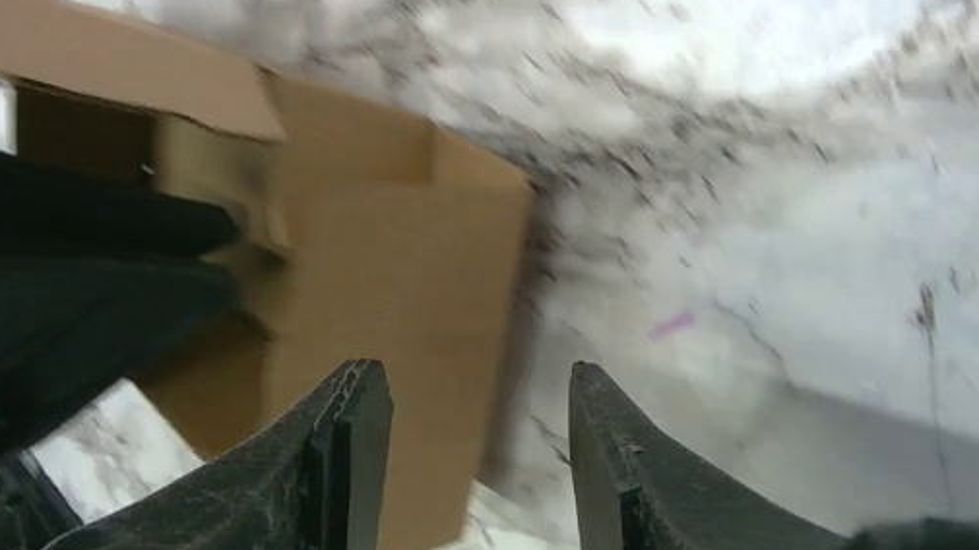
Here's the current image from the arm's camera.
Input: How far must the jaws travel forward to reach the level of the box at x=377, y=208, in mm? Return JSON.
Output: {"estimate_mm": 37}
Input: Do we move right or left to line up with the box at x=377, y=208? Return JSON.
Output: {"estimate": "left"}
